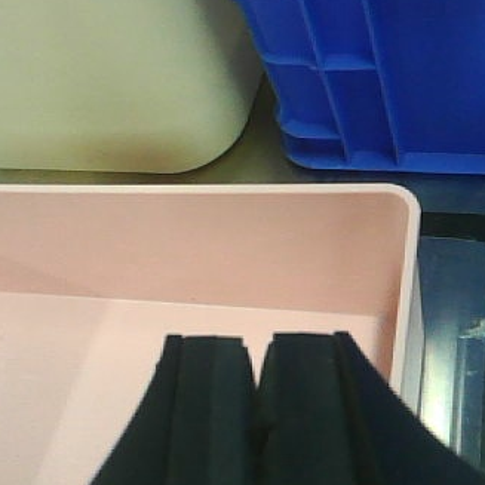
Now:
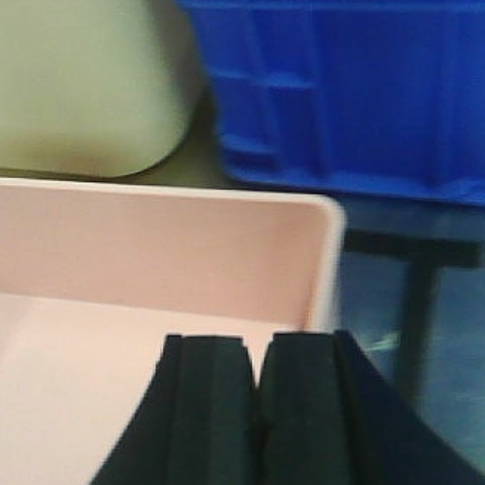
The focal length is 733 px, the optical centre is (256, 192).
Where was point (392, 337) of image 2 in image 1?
[483, 324]
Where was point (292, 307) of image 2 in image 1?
[374, 298]
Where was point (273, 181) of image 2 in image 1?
[340, 167]
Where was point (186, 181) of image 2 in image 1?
[249, 174]
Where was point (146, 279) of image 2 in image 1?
[216, 278]
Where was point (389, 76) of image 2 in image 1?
[456, 49]
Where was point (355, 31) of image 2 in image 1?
[416, 6]
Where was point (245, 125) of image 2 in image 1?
[307, 111]
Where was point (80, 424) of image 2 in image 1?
hidden
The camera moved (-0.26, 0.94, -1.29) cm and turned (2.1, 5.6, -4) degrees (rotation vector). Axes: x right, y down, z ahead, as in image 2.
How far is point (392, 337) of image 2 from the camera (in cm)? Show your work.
Same point in image 1: (483, 324)
Lens distortion: small
Without the rotation = (483, 324) rotated by (-2.1, -5.6, 4) degrees = (398, 361)
Parallax in y = 361 − 337 = 24 px
Pixels from centre = 361 − 192 = 169 px
Depth = (focal length × move down − pixels from centre × move ahead) ÷ parallax = (733 × 0.94 − 169 × (-1.29)) ÷ 24 = (689.02 − (-218.01)) ÷ 24 = 907.03 ÷ 24 = 37.8 cm
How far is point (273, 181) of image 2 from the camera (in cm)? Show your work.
Same point in image 1: (340, 167)
Lens distortion: small
Without the rotation = (340, 167) rotated by (-2.1, -5.6, 4) degrees = (269, 197)
Parallax in y = 197 − 181 = 16 px
Pixels from centre = 197 − 192 = 5 px
Depth = (focal length × move down − pixels from centre × move ahead) ÷ parallax = (733 × 0.94 − 5 × (-1.29)) ÷ 16 = (689.02 − (-6.45)) ÷ 16 = 695.47 ÷ 16 = 43.5 cm
